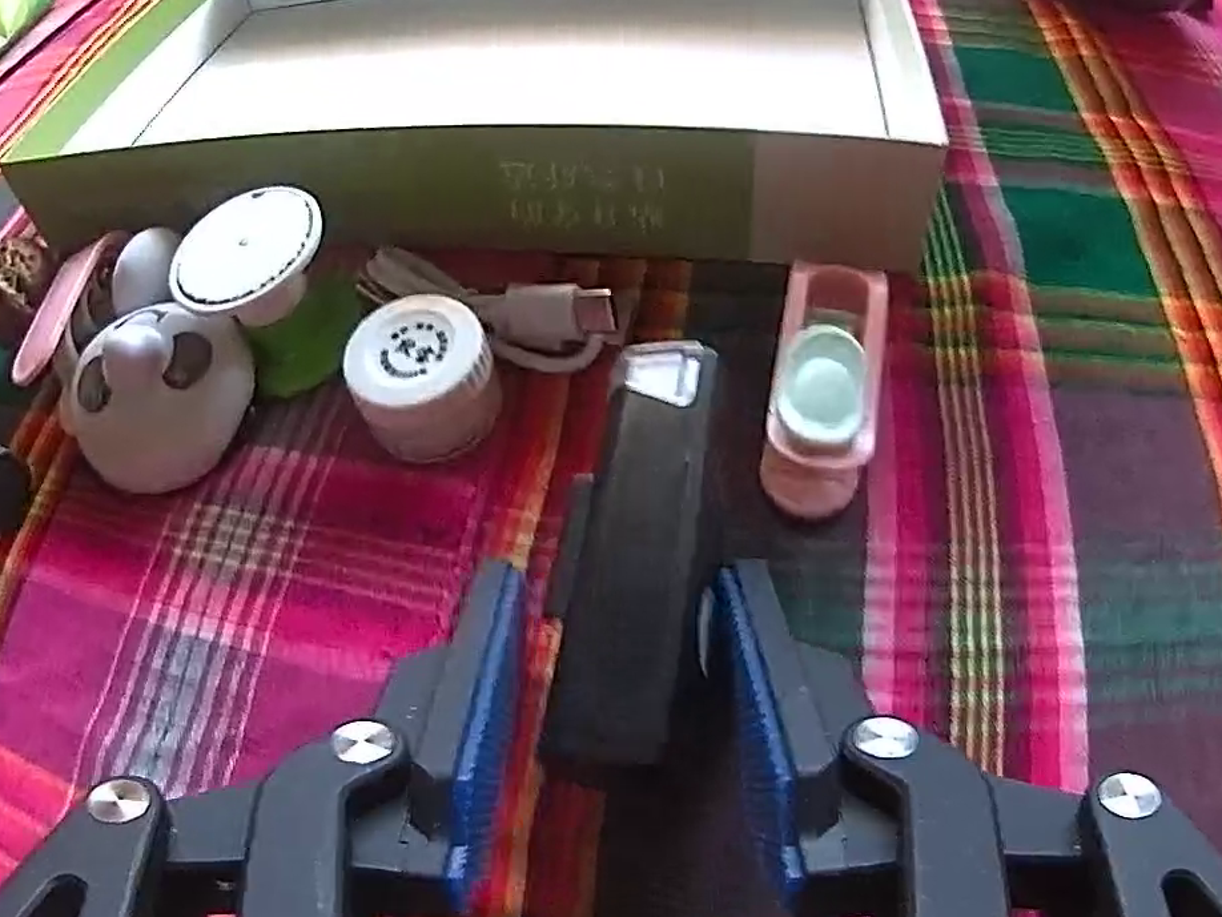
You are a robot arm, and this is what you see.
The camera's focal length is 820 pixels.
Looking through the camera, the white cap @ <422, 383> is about 0.140 meters away.
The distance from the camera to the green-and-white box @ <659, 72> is 0.226 meters.
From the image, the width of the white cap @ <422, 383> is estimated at 0.025 meters.
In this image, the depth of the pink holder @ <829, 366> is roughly 0.131 meters.
